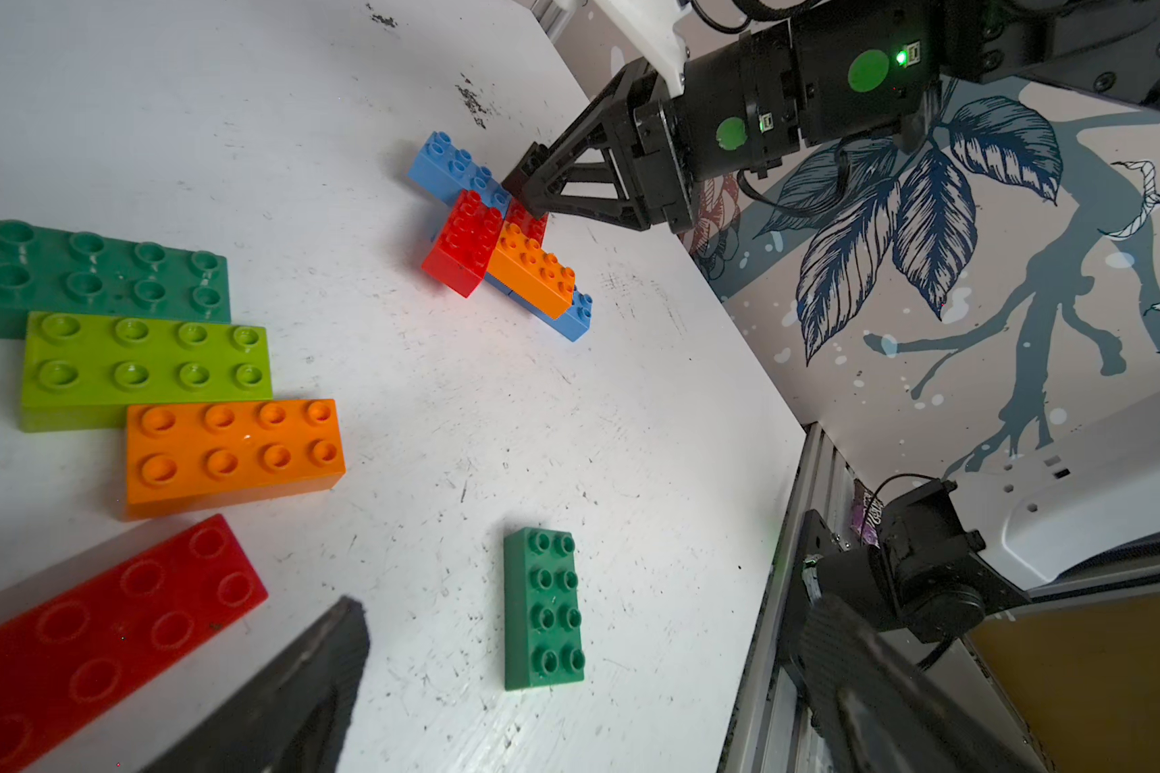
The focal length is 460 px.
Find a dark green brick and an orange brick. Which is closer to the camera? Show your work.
Dark green brick: at (544, 639), depth ≈ 20.9 cm
Orange brick: at (229, 454), depth ≈ 15.8 cm
Depths: 15.8 < 20.9
Answer: orange brick
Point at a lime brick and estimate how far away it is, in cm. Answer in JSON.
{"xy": [98, 363], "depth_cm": 14.8}
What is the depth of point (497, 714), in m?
0.198
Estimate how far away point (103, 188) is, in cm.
19.0
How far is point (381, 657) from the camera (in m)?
0.180
